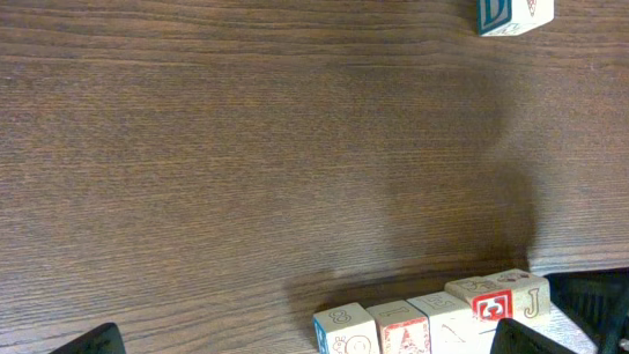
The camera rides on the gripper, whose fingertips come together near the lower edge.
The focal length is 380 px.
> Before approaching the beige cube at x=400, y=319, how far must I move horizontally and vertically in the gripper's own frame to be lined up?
Right: 56 millimetres, then down: 91 millimetres.
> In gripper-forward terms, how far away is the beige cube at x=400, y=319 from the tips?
Approx. 107 millimetres.
